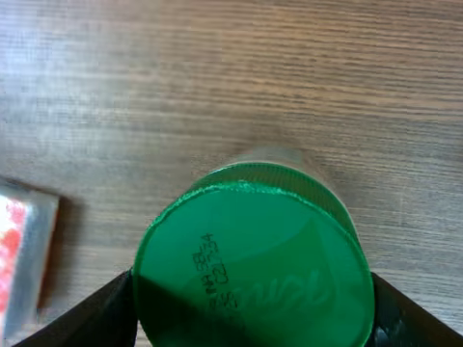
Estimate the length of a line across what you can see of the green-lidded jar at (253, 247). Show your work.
Actual size ≈ 5.8 cm
Edge pixels: (140, 247), (360, 247)
Size in pixels = 360 - 140 = 220 px
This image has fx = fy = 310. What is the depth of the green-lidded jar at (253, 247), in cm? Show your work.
Distance from the camera = focal length · actual size / size in pixels = 310 · 5.8 / 220 = 8.2 cm
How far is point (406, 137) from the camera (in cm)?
16.6
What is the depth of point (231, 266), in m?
0.082
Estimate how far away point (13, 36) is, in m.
0.159
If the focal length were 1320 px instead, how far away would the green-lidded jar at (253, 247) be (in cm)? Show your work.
Distance from the camera = focal length · actual size / size in pixels = 1320 · 5.8 / 220 = 34.8 cm
